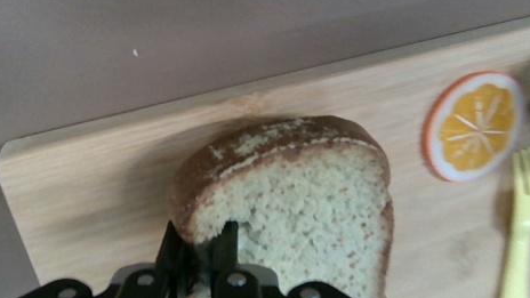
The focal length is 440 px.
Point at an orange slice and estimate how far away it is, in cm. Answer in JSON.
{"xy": [473, 126], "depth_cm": 21.2}
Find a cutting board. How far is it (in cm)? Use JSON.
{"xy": [85, 185], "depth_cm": 17.2}
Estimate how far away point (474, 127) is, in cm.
21.3
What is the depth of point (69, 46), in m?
0.167
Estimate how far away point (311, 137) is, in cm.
15.5
